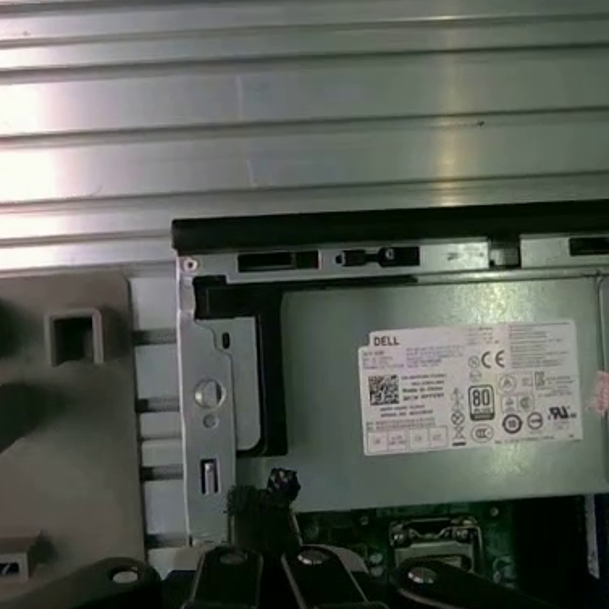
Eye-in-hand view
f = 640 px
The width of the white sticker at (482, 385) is 0.042 metres.
